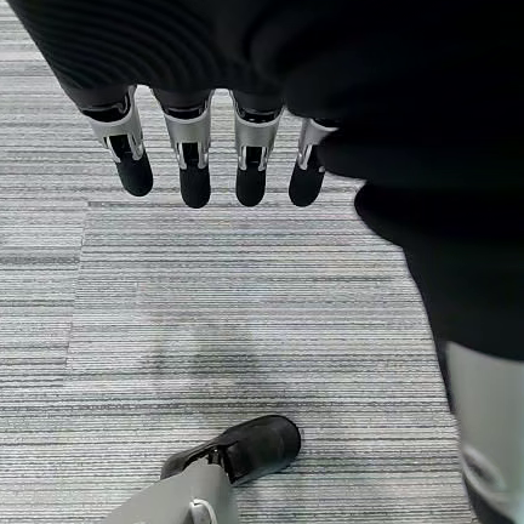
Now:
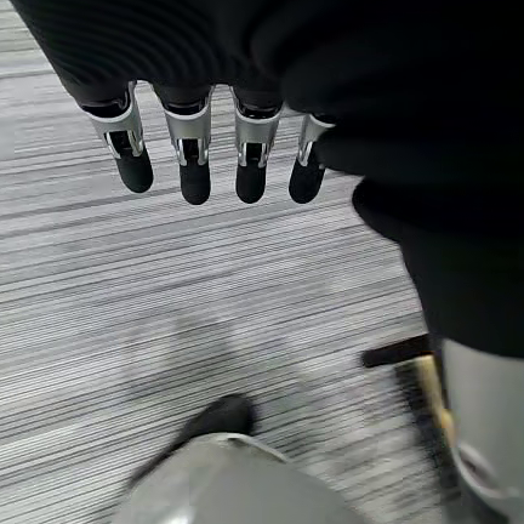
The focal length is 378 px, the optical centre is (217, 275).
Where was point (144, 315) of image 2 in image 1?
[301, 298]
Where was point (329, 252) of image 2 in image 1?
hidden
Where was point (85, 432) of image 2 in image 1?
[239, 388]
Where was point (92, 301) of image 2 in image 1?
[257, 275]
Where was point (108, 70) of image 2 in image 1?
on the gripper
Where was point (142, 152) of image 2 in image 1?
on the gripper
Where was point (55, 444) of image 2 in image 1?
[214, 391]
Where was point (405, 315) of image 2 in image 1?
out of view
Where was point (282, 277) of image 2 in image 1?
hidden
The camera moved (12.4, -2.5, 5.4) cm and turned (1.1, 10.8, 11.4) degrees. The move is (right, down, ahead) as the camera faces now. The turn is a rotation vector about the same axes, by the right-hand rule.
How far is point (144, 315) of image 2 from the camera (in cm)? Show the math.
Match in image 1: (301, 298)
Lens distortion: small
Corrected for the turn = (301, 298) rotated by (-1.1, -10.8, -11.4) degrees = (232, 295)
Disparity in x = 232 - 144 = 88 px
Pixels from centre = 232 - 217 = 15 px
Depth = (focal length * move right - pixels from centre * move ahead) / disparity = (378 * 12.4 - 15 * 5.4) / 88 = (4687.2 - 81) / 88 = 4606.2 / 88 = 52.3 cm
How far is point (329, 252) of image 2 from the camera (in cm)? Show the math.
Match in image 1: hidden, so can't triangulate
Depth by eye ~ 59.7 cm
